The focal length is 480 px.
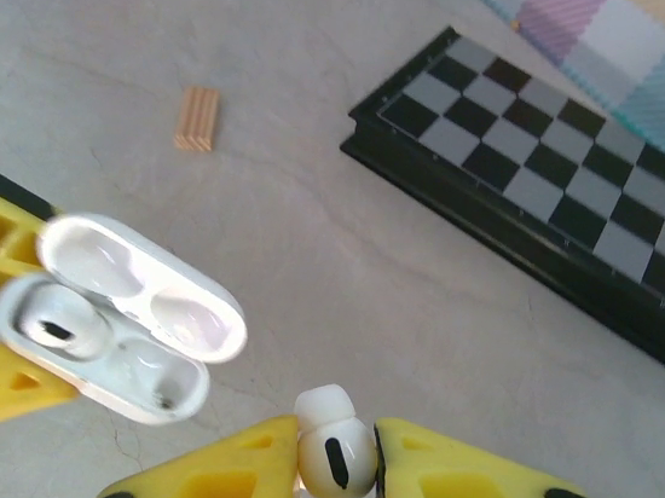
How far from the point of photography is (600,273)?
347 mm

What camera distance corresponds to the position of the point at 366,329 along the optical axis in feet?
1.10

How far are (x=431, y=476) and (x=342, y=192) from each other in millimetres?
340

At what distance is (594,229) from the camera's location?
0.37 m

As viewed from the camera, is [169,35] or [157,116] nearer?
[157,116]

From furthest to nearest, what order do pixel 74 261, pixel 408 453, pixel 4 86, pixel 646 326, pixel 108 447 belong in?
pixel 4 86 > pixel 646 326 > pixel 108 447 > pixel 74 261 > pixel 408 453

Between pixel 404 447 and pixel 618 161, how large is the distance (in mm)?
430

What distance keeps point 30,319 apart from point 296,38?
450 millimetres

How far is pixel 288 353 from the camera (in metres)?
0.32

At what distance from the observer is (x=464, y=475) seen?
69mm

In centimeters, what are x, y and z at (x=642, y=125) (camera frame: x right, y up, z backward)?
(34.4, 13.7, -52.9)

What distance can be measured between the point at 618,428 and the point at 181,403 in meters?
0.32

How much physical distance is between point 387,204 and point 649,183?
0.23 metres

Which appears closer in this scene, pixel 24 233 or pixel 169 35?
pixel 24 233

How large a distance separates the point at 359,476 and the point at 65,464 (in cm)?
25.0

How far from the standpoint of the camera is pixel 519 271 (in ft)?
1.27

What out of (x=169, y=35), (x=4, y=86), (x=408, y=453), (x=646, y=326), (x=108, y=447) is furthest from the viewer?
(x=169, y=35)

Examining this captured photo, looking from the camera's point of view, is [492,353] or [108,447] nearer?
[108,447]

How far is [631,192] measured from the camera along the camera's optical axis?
1.304 ft

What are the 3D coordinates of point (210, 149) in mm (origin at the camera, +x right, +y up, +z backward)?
(-101, 83, -396)

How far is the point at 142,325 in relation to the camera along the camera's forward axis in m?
0.13

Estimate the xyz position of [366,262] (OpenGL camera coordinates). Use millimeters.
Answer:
(26, -11, -366)

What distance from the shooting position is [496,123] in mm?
415
